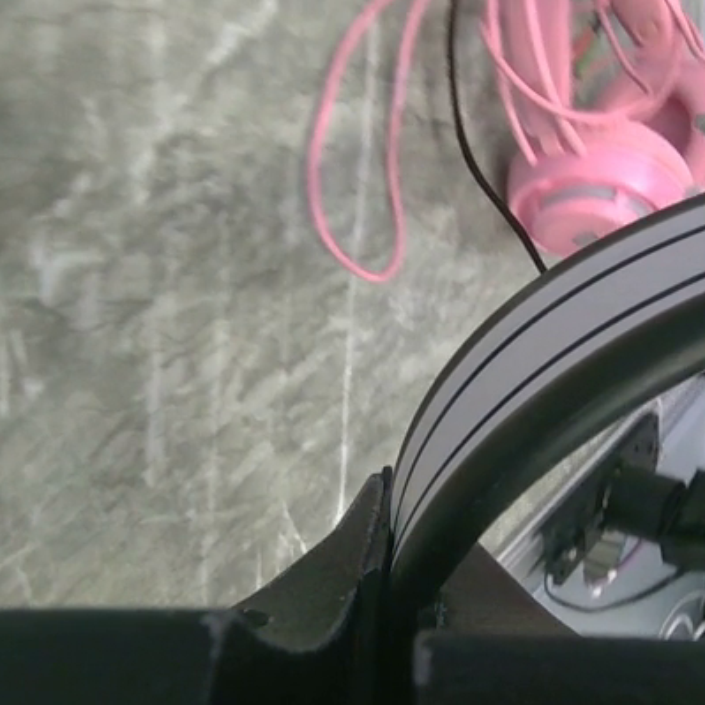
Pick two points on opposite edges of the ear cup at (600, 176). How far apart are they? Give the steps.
True span ≈ 8.9 cm
Edge pixels: (519, 217), (668, 143)
Span in the image = sqrt((668 - 519)^2 + (217 - 143)^2) = 166 px
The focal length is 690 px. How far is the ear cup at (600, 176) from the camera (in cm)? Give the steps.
Distance = focal length * true span / span in the image = 690 * 8.9 / 166 = 37.0 cm
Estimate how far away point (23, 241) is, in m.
0.23
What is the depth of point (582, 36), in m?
0.45
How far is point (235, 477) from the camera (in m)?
0.31
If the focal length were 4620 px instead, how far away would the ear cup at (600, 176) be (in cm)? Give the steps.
Distance = focal length * true span / span in the image = 4620 * 8.9 / 166 = 247.7 cm
